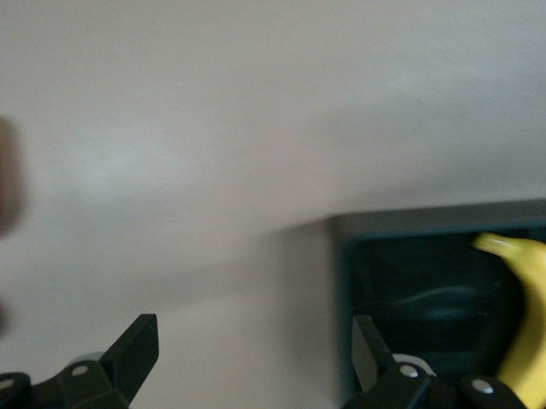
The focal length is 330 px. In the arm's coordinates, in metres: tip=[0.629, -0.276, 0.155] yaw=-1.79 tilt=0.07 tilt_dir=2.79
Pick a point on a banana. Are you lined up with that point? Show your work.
Banana: at (522, 371)
Going straight down, the gripper lands at: (266, 245)
Gap right in the picture: about 0.241 m
Gap up in the picture: about -0.122 m
Picture right, in the arm's axes = (cos(yaw), sin(yaw)) = (cos(-1.79), sin(-1.79)) = (-0.217, -0.976)
Picture up, in the arm's axes = (-sin(yaw), cos(yaw)) = (0.976, -0.217)
Move = gap right * picture right + gap up * picture up = 0.241 * (-0.217, -0.976) + (-0.122) * (0.976, -0.217) = (-0.171, -0.209) m
New position = tip + move = (0.629, -0.276) + (-0.171, -0.209) = (0.458, -0.485) m
Distance to move = sqrt((-0.171)^2 + (-0.209)^2) = 0.270 m
Lined up (within 0.02 m)? 0.270 >= 0.02, so no
